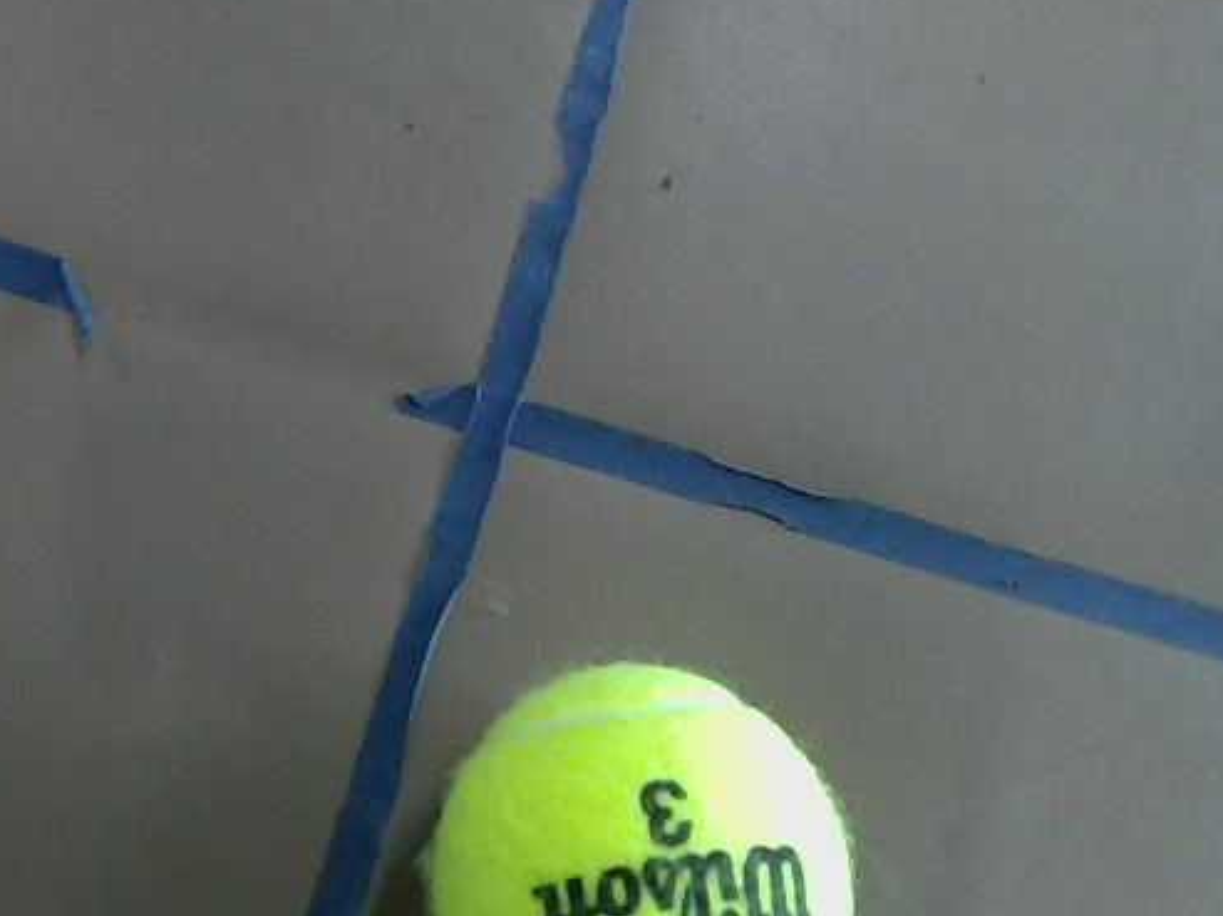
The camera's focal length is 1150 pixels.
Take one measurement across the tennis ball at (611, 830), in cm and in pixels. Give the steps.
Physical size: about 6.5 cm
Endpoints: (437, 830), (844, 830)
Size in the image = 844 - 437 = 407 px
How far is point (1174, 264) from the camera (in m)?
0.250
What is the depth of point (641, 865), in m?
0.165
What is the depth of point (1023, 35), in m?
0.253
